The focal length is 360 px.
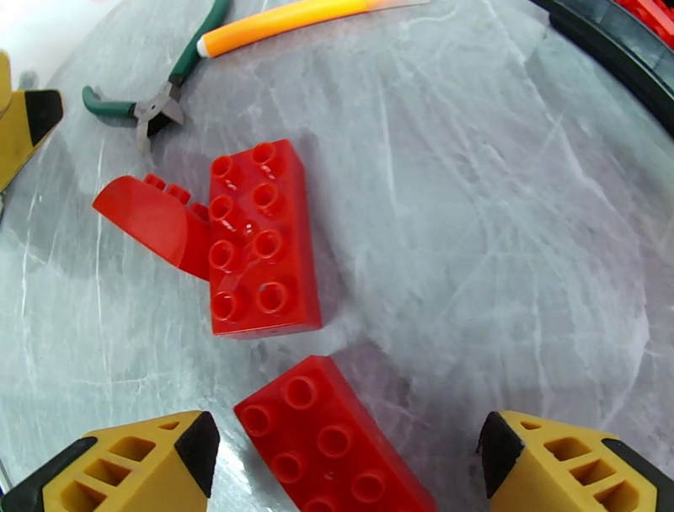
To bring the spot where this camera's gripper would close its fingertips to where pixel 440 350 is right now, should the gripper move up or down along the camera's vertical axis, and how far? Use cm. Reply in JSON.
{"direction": "up", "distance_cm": 2.0}

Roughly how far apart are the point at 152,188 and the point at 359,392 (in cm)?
9.9

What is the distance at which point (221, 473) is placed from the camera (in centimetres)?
10.8

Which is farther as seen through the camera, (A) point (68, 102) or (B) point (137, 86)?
(A) point (68, 102)

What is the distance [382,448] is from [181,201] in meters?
0.10

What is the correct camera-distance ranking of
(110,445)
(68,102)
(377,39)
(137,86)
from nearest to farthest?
(110,445)
(377,39)
(137,86)
(68,102)

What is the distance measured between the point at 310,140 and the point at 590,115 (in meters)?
0.12

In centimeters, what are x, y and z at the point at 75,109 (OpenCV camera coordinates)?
(-22.6, -12.3, 20.5)

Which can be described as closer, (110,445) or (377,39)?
(110,445)

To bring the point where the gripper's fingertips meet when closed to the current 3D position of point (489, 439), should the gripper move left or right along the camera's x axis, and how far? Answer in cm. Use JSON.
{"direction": "right", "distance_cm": 3.9}

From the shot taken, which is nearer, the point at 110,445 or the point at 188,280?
the point at 110,445

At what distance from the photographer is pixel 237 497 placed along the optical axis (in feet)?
0.34

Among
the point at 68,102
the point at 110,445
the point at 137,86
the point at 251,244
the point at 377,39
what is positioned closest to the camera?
the point at 110,445

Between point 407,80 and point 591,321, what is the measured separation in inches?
4.78

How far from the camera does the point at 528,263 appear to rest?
10.9cm

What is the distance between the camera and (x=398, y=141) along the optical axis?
13.1 cm

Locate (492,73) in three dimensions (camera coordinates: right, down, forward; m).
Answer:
(0.065, -0.082, 0.132)

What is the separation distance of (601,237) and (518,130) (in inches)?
2.08

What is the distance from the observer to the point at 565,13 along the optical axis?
103 mm

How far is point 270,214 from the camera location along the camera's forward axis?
0.357 ft

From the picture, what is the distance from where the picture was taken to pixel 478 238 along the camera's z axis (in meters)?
0.12

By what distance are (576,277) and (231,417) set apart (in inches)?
5.19

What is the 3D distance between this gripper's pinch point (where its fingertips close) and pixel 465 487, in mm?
45

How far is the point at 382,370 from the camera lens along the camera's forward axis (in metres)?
0.11

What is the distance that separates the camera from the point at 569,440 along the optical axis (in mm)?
68

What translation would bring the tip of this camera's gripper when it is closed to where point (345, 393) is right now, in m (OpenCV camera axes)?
(-0.003, -0.010, 0.007)

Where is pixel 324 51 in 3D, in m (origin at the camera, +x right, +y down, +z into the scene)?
(-0.011, -0.102, 0.154)
